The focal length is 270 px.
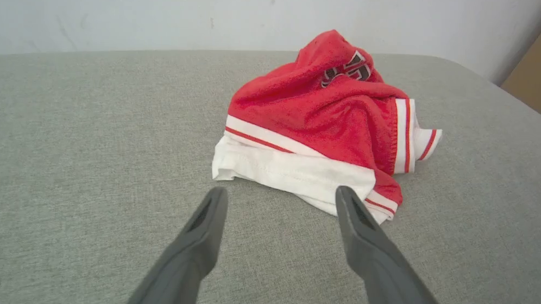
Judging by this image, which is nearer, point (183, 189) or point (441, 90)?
point (183, 189)

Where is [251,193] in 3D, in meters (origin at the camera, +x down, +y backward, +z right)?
(0.035, -0.222, -0.015)

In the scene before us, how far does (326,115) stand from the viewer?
0.732 ft

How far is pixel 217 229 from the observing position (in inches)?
3.56

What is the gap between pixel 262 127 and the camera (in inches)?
9.22

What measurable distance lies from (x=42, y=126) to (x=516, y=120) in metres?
0.618

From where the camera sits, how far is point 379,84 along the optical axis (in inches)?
8.97

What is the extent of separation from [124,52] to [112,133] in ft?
0.625

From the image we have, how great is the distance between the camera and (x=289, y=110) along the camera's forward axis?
0.735 feet

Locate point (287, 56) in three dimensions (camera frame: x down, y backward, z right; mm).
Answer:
(-152, -440, 28)

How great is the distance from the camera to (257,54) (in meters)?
0.437

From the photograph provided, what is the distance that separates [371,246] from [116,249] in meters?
0.174

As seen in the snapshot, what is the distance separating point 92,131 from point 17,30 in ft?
1.383

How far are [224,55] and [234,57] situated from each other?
0.62 inches

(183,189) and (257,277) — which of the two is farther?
(183,189)

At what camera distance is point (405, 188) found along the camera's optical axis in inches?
9.81

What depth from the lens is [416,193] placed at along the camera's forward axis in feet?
0.811

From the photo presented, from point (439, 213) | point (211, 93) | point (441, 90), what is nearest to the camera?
point (439, 213)

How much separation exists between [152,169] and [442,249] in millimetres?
258

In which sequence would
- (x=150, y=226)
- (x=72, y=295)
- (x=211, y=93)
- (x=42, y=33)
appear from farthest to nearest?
(x=42, y=33), (x=211, y=93), (x=150, y=226), (x=72, y=295)

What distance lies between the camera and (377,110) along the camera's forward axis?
21.9cm

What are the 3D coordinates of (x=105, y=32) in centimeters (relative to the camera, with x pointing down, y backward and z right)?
(-22.5, -53.5, -31.0)
